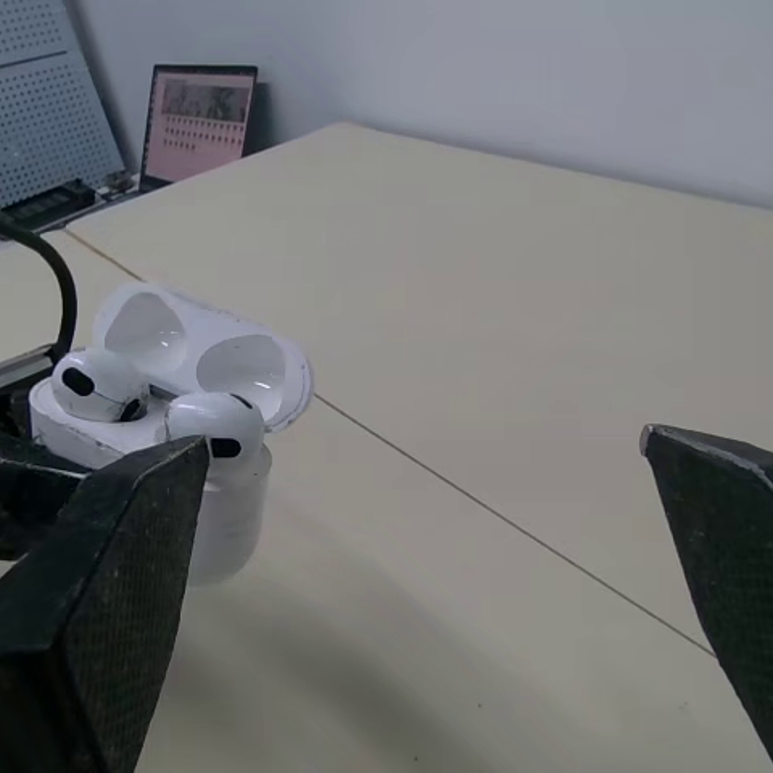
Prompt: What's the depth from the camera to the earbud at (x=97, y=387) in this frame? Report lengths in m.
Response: approximately 0.134 metres

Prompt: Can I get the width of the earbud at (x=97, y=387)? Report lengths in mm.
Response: approximately 21 millimetres

